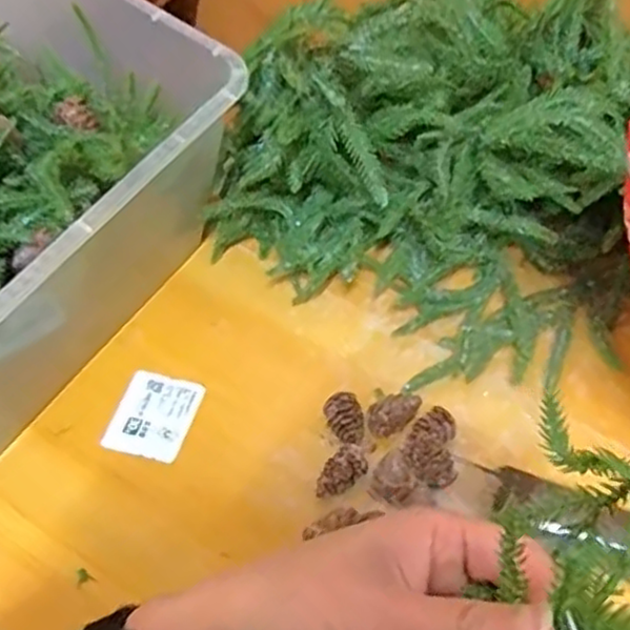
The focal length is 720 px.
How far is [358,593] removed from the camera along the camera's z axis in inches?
7.89

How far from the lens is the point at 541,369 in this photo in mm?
466

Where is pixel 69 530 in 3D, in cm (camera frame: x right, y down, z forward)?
(-15.0, 13.4, 43.4)

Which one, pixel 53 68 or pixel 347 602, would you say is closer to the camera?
pixel 347 602

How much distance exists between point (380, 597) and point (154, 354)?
329 mm

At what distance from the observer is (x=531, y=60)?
1.933 feet

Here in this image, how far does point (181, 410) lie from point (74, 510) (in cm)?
9.0

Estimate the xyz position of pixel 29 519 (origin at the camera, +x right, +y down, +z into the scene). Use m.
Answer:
(-0.174, 0.127, 0.435)

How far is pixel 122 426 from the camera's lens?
46.0 centimetres

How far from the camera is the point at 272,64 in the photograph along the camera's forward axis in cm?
48.2

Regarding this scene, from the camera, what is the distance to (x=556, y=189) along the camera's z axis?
1.544ft

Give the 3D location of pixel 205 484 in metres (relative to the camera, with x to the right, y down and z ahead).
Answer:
(-0.068, 0.108, 0.443)

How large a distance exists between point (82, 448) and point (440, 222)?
0.268m

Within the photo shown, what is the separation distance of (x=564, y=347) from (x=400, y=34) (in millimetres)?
243

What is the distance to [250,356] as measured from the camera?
1.637 ft

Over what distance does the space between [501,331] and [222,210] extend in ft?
0.685

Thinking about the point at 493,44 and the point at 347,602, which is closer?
the point at 347,602

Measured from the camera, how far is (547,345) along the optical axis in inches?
18.85

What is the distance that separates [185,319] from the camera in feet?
1.699

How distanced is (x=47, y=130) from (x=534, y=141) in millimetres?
313
